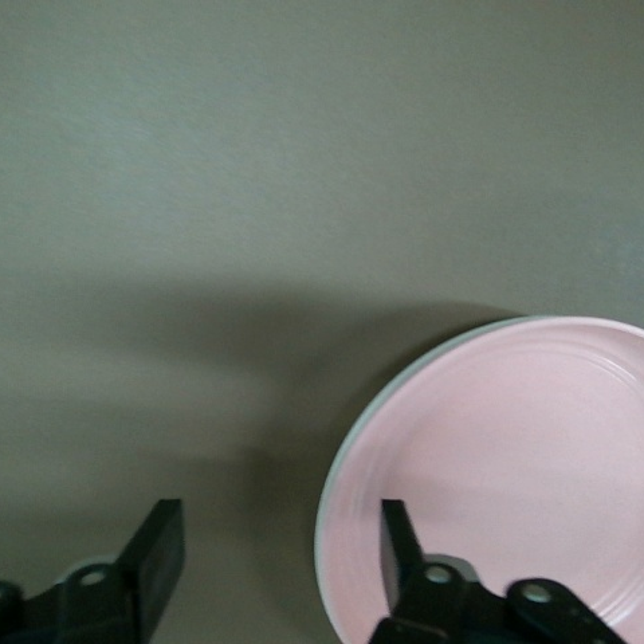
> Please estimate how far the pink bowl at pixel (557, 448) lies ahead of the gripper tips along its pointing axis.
7.8 cm.
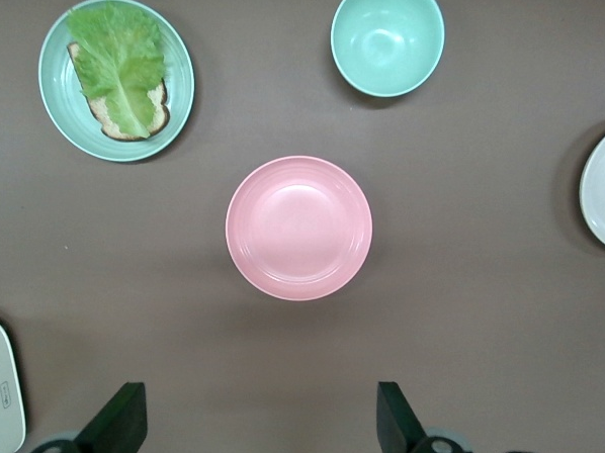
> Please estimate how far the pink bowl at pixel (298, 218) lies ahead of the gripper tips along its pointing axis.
39.0 cm.
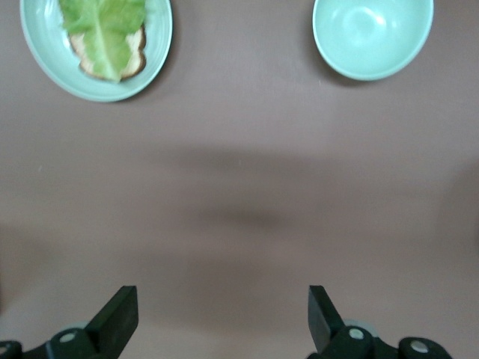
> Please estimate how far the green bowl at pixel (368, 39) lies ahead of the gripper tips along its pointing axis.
22.7 cm.
